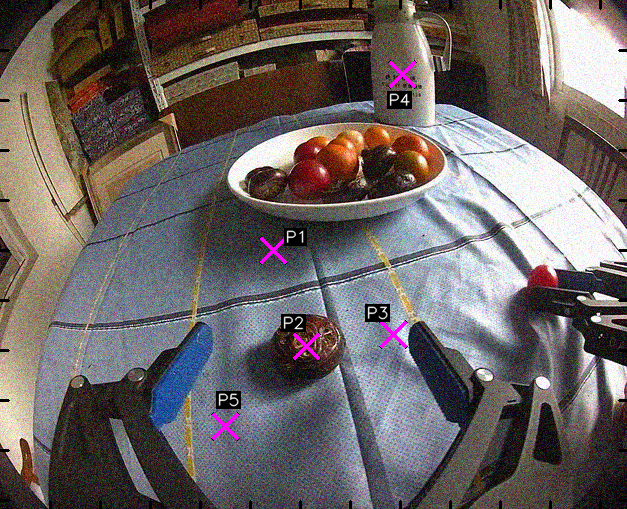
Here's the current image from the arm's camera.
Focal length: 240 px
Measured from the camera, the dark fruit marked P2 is 12.2 centimetres away.
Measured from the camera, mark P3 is 13.8 centimetres away.
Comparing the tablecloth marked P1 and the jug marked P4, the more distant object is the jug.
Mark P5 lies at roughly 11.0 centimetres from the camera.
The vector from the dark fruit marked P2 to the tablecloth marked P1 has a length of 10.8 centimetres.
